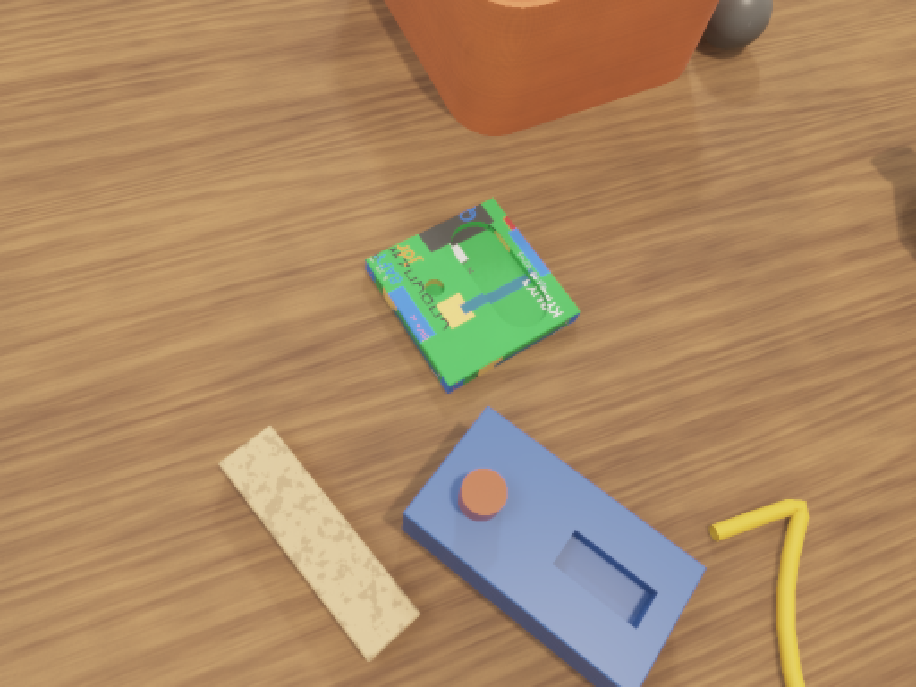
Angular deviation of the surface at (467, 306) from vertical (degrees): 90
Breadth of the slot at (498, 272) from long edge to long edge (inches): 1
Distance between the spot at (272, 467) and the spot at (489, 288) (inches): 5
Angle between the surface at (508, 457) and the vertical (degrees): 90
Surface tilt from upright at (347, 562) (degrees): 90
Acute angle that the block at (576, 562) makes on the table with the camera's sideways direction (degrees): 37
